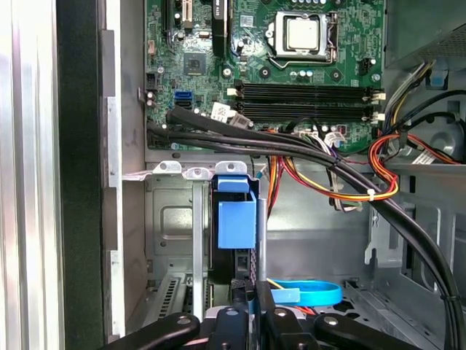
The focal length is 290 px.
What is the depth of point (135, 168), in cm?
25.5
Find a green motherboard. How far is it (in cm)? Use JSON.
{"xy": [182, 60], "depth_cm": 28.7}
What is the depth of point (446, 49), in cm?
26.0
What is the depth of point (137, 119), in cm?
25.8
